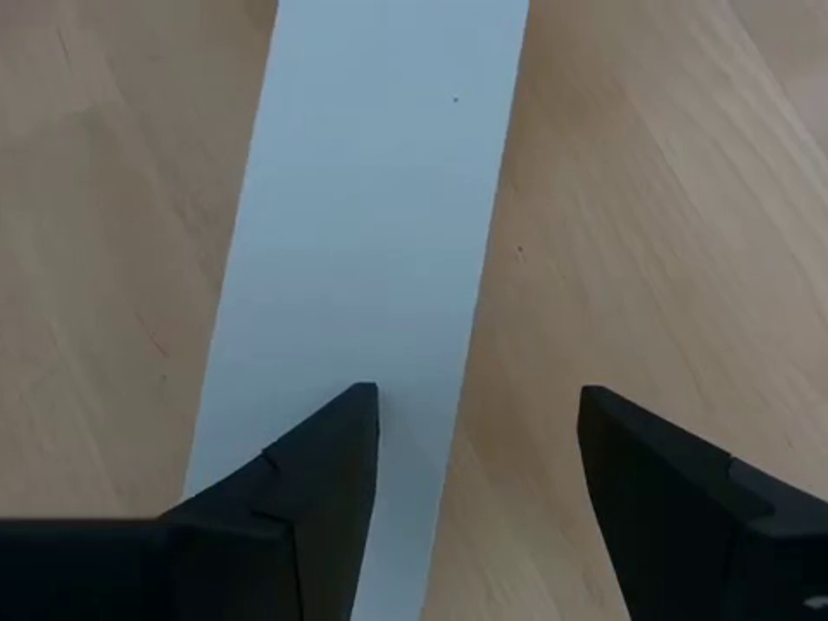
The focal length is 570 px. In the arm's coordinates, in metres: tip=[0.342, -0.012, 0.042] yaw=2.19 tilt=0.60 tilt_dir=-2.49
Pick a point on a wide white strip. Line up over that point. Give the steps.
Wide white strip: at (356, 259)
Going straight down, the gripper lands at: (462, 419)
Error right in the image ≈ -0.024 m
Error up in the image ≈ 0.029 m
Image right, in the arm's axes = (cos(yaw), sin(yaw)) = (cos(2.19), sin(2.19)) = (-0.580, 0.814)
Image up, in the arm's axes = (-sin(yaw), cos(yaw)) = (-0.814, -0.580)
Move = error right × image right + error up × image up = -0.024 × (-0.580, 0.814) + 0.029 × (-0.814, -0.580) = (-0.010, -0.036) m
New position = tip + move = (0.342, -0.012) + (-0.010, -0.036) = (0.332, -0.048) m
Distance to move = √((-0.010)² + (-0.036)²) = 0.037 m
Lined up before the move (within 0.02 m)? 0.037 ≥ 0.02, so no
